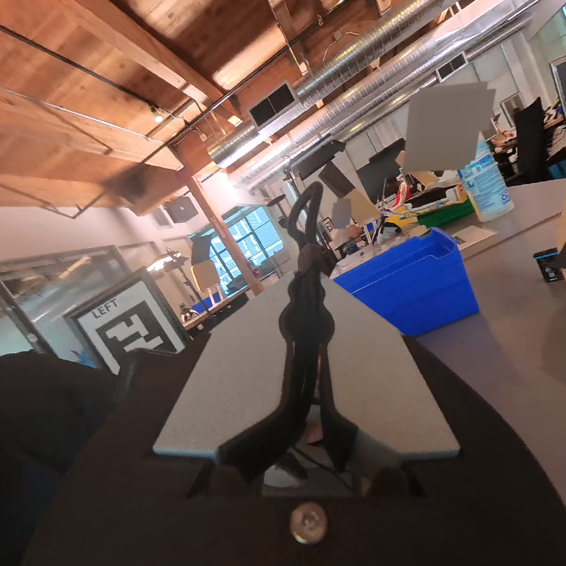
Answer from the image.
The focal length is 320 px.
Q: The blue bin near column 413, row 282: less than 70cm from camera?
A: yes
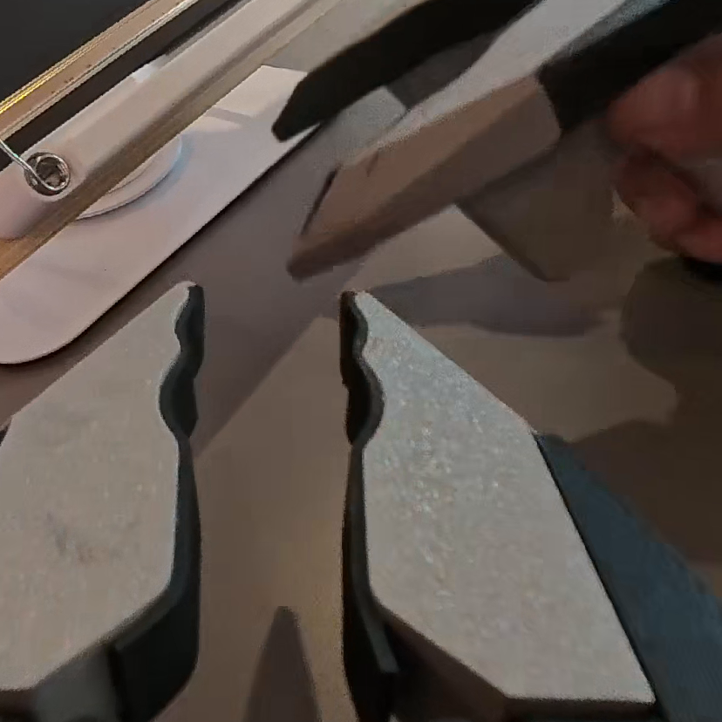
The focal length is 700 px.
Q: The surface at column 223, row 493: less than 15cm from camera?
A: no
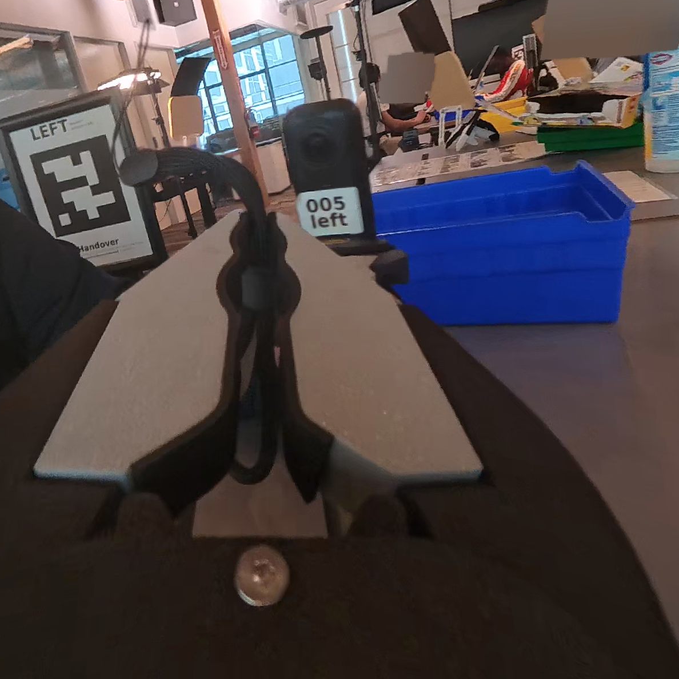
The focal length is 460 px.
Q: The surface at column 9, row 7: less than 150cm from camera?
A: no
